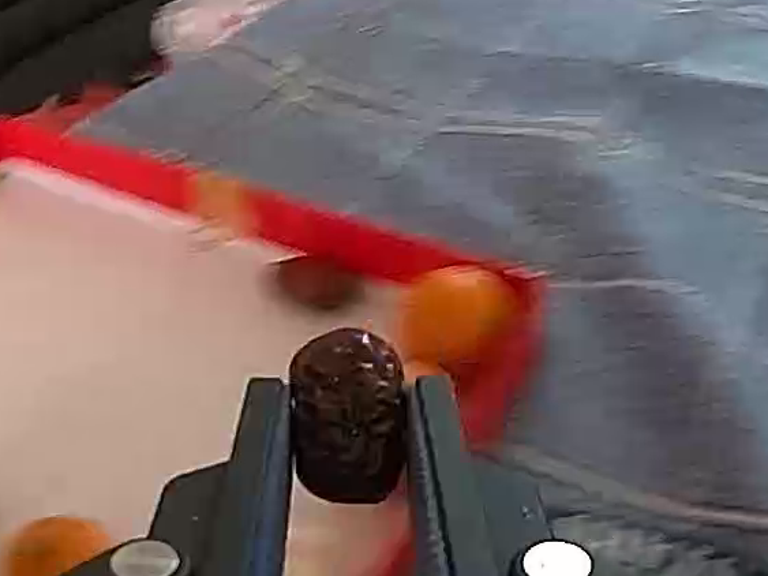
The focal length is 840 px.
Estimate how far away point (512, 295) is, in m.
0.236
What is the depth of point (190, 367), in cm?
26.0
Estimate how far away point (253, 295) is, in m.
0.285
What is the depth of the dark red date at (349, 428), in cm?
12.3
